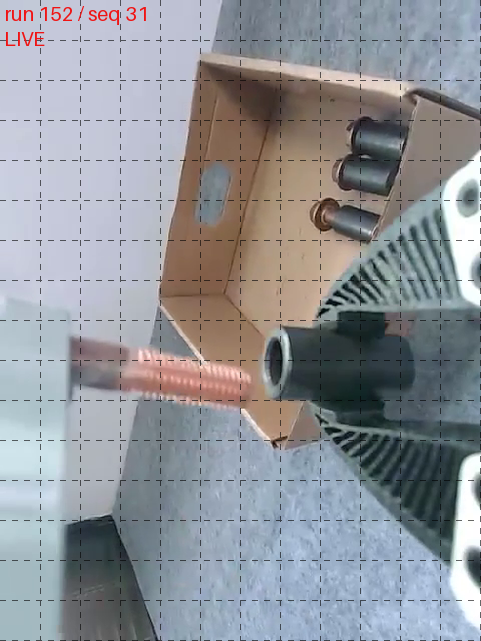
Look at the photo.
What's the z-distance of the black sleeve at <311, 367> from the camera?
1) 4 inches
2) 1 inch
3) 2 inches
1) 4 inches

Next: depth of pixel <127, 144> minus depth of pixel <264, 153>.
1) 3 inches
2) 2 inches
1) 3 inches

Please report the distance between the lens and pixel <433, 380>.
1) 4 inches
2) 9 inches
2) 9 inches

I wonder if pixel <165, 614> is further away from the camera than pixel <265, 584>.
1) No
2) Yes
2) Yes

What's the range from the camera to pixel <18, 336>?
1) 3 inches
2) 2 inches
1) 3 inches

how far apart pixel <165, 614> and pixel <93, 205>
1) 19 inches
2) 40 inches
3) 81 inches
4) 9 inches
1) 19 inches

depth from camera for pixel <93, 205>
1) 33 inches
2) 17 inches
2) 17 inches

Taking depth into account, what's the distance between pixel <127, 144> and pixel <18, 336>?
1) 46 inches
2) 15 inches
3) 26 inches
2) 15 inches

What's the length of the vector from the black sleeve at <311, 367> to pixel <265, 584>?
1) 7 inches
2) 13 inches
2) 13 inches

